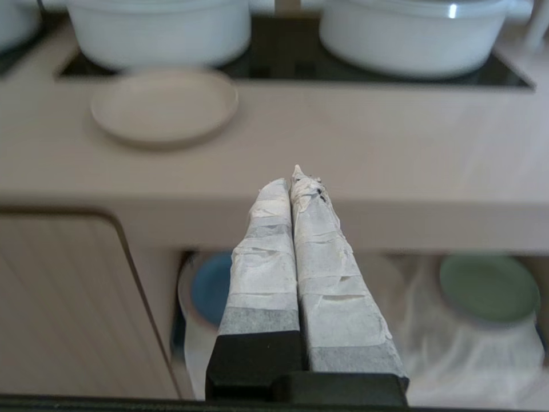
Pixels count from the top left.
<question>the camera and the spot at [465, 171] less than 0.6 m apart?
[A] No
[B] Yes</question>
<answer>B</answer>
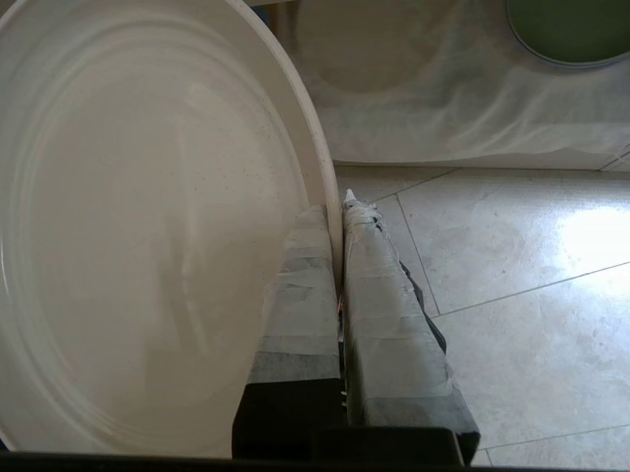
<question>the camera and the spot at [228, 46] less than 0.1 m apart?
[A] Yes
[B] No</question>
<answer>B</answer>
